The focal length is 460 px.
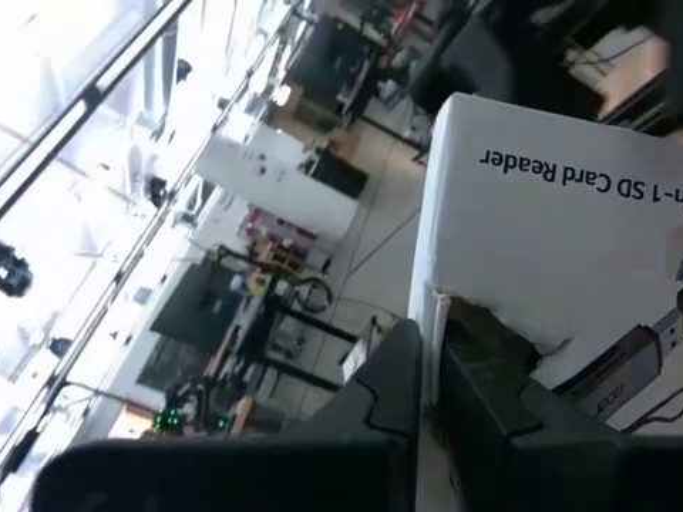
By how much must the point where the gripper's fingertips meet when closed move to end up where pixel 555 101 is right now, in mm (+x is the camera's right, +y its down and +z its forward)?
(58, -77, 54)

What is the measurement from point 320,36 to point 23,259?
2.994m

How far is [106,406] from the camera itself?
11.357 ft

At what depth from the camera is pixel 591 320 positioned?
0.337ft

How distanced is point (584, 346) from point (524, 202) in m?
0.037

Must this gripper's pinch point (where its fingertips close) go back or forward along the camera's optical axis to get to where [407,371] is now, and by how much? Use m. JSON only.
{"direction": "back", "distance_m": 0.032}

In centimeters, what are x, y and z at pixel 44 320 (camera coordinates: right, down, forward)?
(-230.6, 50.7, 380.0)

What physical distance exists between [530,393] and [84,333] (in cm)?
431.6

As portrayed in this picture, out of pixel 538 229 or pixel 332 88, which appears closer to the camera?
pixel 538 229

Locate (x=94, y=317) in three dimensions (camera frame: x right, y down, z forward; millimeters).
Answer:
(-1975, 500, 3885)

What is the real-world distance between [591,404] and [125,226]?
15.197 feet

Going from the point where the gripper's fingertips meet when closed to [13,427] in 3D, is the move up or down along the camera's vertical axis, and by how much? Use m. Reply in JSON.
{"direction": "down", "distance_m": 1.217}

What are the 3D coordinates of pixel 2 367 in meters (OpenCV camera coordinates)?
(-2.457, 0.815, 3.562)

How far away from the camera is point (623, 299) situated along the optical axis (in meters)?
0.103

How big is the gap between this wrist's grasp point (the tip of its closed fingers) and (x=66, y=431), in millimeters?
4250

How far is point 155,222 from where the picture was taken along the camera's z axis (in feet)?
14.044

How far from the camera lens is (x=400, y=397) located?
67 mm

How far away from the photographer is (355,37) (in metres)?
4.106

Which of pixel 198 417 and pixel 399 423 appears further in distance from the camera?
pixel 198 417

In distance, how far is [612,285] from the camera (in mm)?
103

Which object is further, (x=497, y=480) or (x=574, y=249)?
(x=574, y=249)

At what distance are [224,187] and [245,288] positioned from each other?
4.925ft

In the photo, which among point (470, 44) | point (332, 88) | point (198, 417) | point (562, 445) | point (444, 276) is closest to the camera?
point (562, 445)

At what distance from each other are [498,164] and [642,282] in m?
0.045

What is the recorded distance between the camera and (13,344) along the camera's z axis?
3.605 metres

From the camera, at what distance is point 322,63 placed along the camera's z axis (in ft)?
13.908

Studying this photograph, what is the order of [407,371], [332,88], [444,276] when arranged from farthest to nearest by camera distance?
[332,88] → [444,276] → [407,371]
